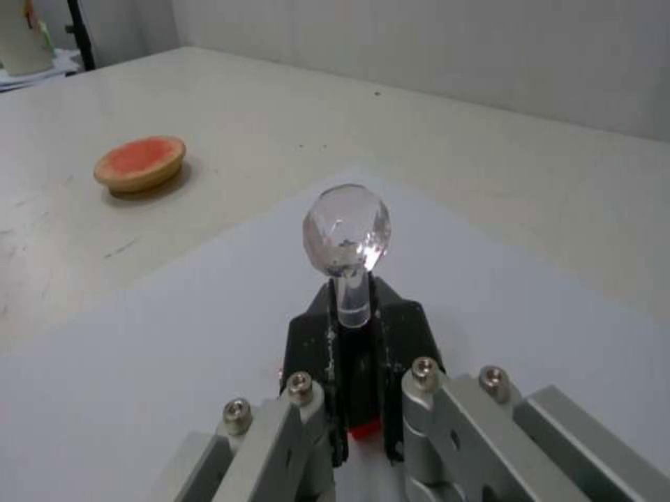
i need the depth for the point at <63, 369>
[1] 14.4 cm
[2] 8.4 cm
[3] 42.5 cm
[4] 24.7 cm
1
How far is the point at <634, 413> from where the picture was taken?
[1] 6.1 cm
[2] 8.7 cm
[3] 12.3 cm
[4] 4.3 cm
3
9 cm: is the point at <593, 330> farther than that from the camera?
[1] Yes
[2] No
1
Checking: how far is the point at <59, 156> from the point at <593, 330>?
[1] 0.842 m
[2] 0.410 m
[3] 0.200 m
2
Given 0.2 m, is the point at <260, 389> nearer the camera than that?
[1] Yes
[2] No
1
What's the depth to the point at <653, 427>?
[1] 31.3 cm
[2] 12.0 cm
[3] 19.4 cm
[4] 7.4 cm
2
